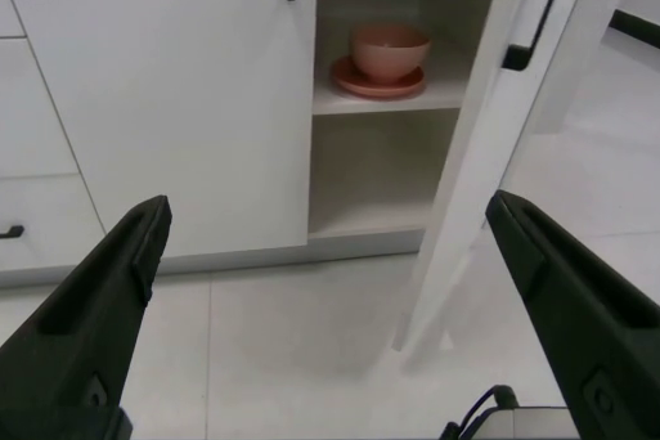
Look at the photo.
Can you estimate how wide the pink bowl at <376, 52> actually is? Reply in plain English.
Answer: About 124 mm across.
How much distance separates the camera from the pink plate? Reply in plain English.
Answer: I'd estimate 732 mm.
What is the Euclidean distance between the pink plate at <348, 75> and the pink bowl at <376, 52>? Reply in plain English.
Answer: Straight line: 63 mm.
